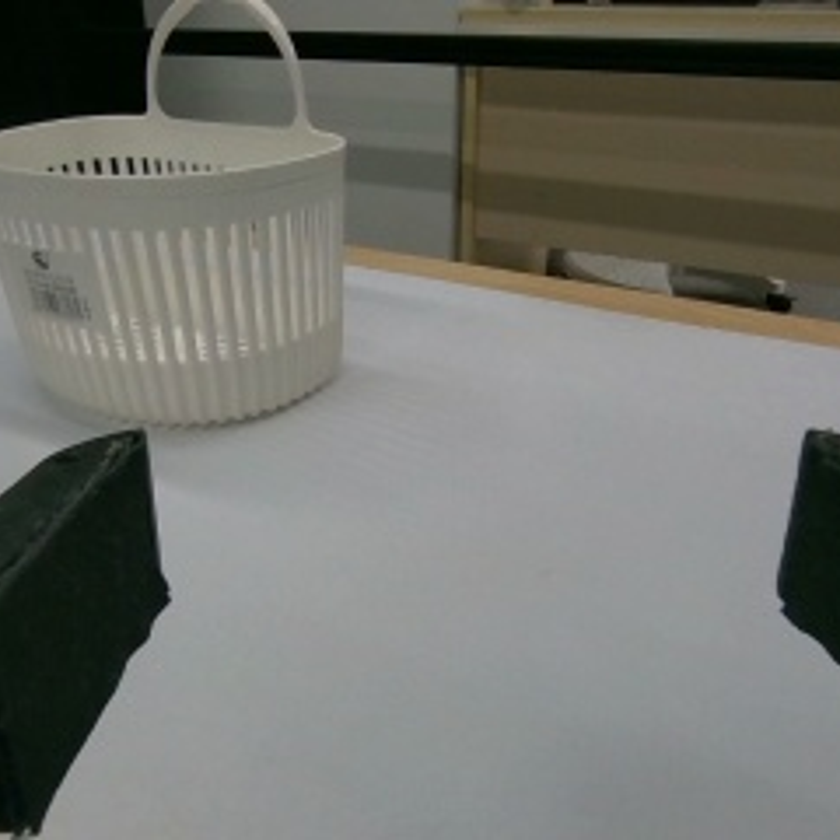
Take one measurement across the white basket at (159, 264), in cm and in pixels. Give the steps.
Real span ≈ 13.9 cm
Edges: (2, 279), (345, 167)
Apparent span = √((345 - 2)² + (279 - 167)²) = 361 px
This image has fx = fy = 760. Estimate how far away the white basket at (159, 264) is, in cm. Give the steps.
Depth = focal length · real span / apparent span = 760 · 13.9 / 361 = 29.3 cm
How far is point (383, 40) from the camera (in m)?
1.121
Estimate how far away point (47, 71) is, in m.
1.431
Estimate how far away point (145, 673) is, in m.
0.196
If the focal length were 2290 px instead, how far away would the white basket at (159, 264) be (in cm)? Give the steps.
Depth = focal length · real span / apparent span = 2290 · 13.9 / 361 = 88.2 cm
